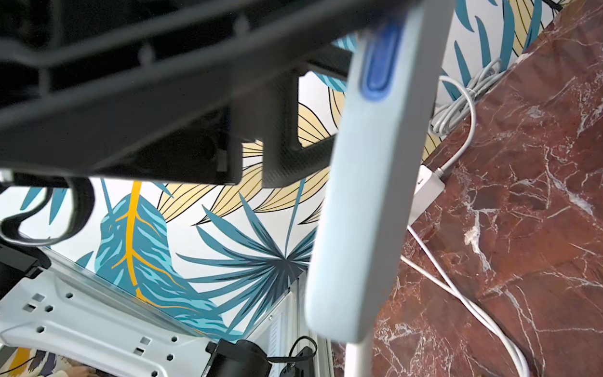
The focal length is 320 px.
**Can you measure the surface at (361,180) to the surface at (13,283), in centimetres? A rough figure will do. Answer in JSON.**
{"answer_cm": 41}

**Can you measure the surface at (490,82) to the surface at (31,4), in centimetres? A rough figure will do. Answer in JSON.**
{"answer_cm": 62}

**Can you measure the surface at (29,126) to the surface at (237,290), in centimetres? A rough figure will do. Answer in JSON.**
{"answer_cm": 70}

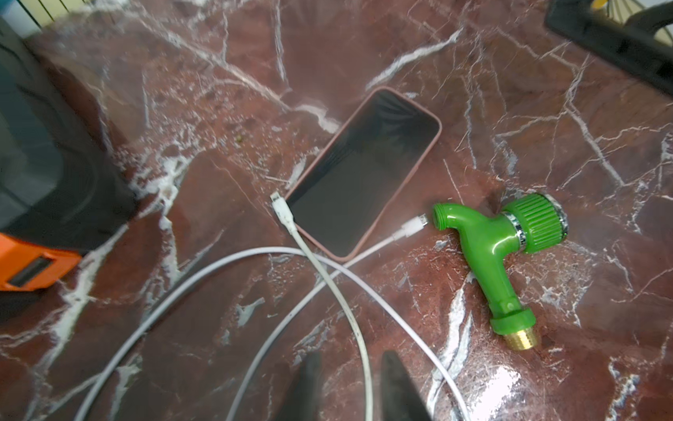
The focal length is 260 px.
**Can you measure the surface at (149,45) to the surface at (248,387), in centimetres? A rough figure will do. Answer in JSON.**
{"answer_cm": 34}

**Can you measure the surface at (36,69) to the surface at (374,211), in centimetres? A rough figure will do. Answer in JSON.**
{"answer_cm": 32}

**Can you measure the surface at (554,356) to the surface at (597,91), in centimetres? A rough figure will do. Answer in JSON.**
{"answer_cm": 24}

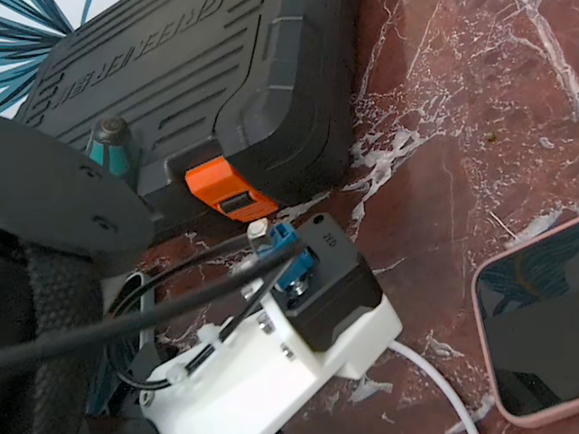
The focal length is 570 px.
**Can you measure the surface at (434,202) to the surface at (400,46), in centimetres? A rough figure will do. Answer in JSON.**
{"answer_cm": 14}

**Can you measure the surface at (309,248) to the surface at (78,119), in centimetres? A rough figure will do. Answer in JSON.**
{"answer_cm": 36}

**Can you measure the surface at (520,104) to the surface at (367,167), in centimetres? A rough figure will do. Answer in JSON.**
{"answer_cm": 11}

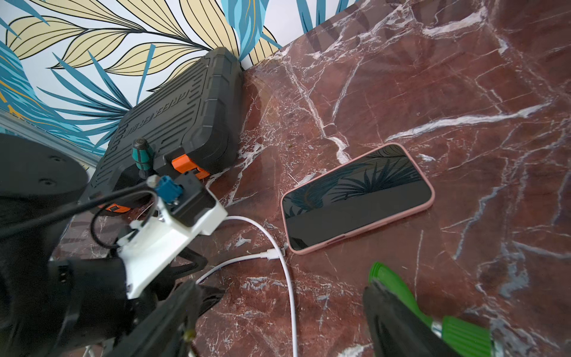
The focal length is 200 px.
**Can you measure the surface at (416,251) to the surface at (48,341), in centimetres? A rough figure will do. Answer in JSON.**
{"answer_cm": 27}

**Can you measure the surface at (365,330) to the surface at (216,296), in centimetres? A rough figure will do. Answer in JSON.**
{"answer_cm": 15}

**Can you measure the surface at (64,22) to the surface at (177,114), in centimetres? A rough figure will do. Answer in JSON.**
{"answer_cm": 34}

